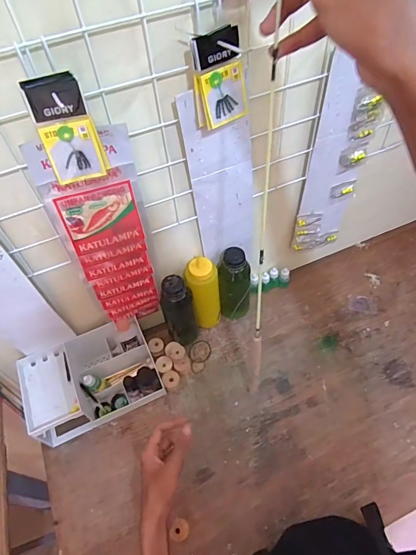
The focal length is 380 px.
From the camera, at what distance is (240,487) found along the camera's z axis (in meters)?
0.64

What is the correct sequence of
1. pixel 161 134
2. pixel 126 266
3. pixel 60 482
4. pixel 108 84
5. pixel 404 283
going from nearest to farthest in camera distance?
pixel 108 84, pixel 161 134, pixel 126 266, pixel 60 482, pixel 404 283

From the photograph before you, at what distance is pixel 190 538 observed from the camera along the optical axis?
0.60 metres

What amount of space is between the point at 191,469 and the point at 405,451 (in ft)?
1.22

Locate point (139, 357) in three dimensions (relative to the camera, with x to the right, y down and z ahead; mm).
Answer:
(-134, 158, 748)

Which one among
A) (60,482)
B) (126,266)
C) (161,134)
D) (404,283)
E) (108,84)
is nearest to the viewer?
(108,84)

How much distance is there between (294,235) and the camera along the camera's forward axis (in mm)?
772

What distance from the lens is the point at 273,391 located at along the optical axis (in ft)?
2.41

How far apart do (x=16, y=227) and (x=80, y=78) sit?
21.8cm

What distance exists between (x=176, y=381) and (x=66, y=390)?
0.20 meters

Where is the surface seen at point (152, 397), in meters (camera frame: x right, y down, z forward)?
(-0.107, 0.231, 0.729)

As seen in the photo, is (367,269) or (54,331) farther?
(367,269)

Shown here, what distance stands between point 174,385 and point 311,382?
10.48 inches

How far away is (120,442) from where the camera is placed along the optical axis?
0.69m

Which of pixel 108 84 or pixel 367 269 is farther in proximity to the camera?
pixel 367 269

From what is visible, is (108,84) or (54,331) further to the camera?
(54,331)

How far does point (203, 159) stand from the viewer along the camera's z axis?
52.0 cm

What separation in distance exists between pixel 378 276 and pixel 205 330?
0.41 meters

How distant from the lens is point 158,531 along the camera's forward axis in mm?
475

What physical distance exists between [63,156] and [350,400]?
2.084ft

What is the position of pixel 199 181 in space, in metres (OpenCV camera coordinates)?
(-0.012, -0.139, 0.550)

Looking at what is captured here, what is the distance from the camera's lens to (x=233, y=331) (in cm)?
80.3

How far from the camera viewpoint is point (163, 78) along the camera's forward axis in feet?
1.41
